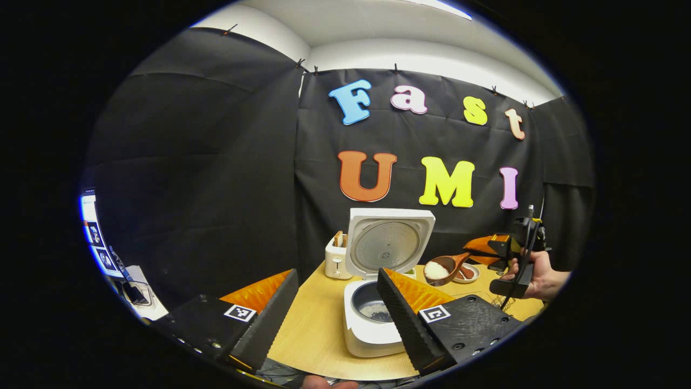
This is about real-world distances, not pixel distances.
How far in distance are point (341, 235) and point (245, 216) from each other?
0.447 metres

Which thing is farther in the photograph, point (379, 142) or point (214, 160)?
point (379, 142)

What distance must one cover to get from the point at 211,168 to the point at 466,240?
1.326 m

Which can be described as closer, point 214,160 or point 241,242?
point 214,160

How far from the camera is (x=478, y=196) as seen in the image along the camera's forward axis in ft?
2.507

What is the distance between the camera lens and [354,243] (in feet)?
1.344

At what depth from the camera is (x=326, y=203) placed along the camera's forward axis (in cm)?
93.0

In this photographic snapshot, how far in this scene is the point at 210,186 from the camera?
1.719 ft

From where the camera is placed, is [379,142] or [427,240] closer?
[427,240]

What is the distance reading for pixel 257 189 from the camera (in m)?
0.721

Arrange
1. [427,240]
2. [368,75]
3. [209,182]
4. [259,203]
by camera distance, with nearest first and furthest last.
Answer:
[427,240], [209,182], [259,203], [368,75]

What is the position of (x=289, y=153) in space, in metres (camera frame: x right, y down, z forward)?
(-0.297, -0.254, 0.863)

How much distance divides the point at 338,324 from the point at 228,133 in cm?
88.3

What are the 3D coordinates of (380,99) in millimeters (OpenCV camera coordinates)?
(204, -626, 830)

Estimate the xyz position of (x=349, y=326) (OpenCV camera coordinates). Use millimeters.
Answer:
(10, 313, 265)

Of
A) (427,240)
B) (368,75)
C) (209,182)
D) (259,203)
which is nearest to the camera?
(427,240)

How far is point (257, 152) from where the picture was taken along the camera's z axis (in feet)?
2.282

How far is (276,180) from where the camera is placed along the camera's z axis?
2.643ft

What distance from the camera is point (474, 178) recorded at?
0.764m

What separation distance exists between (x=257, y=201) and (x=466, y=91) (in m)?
1.420

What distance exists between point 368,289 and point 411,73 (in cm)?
127.6

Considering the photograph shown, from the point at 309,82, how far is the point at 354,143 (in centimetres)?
58.5

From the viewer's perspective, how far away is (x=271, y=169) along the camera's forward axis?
780 mm
